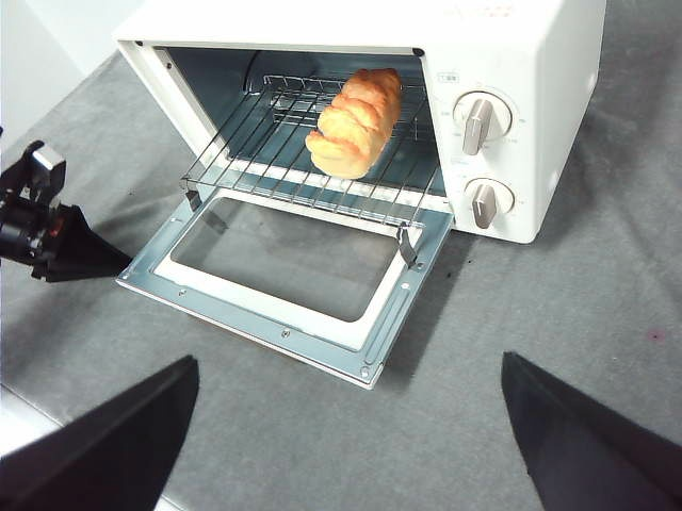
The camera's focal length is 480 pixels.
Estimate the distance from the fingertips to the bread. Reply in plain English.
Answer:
29.7 cm in a straight line.
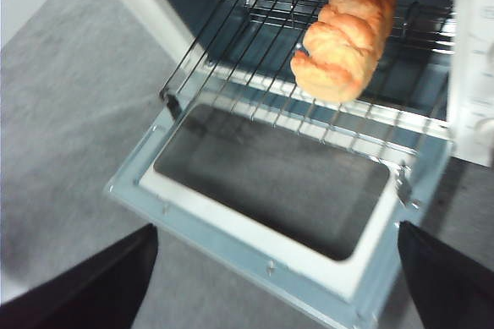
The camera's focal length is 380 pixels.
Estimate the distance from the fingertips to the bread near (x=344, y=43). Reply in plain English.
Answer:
18.8 cm in a straight line.
